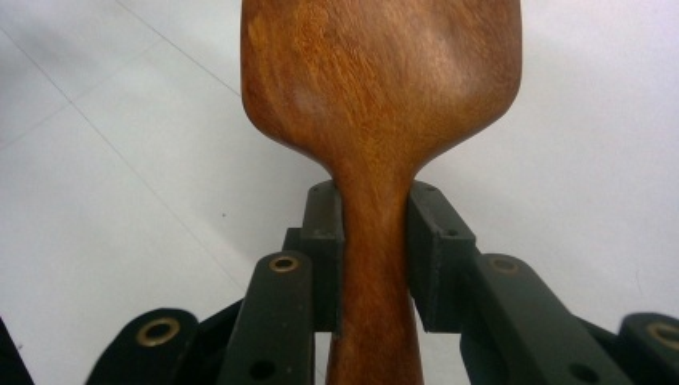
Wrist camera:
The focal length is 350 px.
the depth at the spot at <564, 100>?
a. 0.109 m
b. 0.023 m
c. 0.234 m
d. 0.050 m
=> c
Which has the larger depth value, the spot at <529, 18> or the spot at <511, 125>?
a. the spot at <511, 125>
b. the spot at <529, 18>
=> b
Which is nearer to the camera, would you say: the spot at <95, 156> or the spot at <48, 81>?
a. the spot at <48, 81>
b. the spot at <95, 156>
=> b
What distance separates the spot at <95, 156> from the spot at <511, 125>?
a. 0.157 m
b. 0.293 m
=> b
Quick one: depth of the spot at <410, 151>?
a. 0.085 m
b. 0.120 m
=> a
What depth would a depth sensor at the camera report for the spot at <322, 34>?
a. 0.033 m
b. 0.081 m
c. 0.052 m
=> b
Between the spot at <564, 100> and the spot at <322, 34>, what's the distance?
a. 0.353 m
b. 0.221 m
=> b
